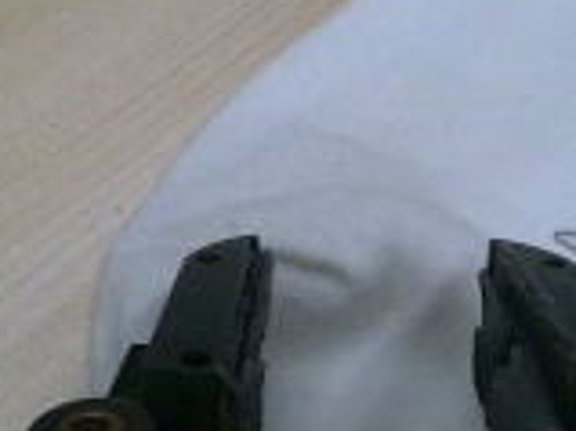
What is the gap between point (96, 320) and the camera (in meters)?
0.116

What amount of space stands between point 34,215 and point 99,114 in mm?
22

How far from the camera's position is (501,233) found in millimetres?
126

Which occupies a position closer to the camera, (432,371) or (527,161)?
(432,371)

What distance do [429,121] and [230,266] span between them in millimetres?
62

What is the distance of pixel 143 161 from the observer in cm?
13.1

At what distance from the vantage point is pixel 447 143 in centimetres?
13.5

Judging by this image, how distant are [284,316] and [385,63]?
6.3cm

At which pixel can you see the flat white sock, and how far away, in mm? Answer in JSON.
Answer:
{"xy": [552, 175], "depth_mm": 133}

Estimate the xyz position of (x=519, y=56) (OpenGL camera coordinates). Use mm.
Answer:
(43, 29, -147)

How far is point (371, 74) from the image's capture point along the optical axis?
141 millimetres

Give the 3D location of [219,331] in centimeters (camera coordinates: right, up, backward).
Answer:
(-0.7, -1.1, -7.5)

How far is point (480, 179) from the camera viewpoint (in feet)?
0.433

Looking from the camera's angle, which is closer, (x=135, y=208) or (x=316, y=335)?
(x=316, y=335)

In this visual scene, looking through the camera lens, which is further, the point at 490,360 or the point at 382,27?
the point at 382,27

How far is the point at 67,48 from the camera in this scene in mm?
142

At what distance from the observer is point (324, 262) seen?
9.8 cm
